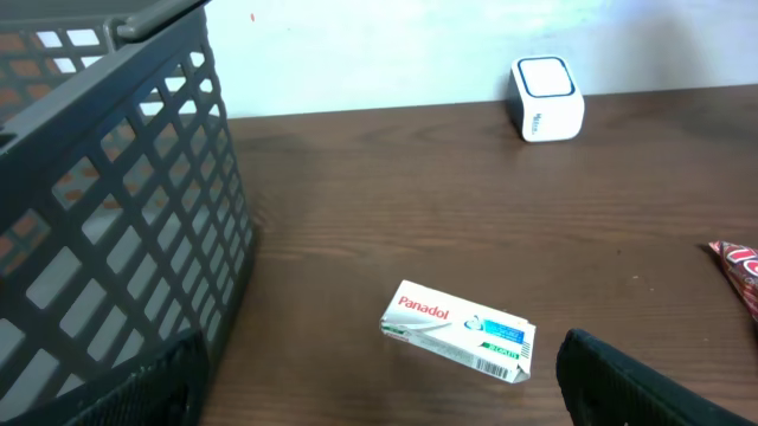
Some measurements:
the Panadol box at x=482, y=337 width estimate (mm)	53
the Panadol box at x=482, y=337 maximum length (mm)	127
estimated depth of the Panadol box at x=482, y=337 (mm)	327
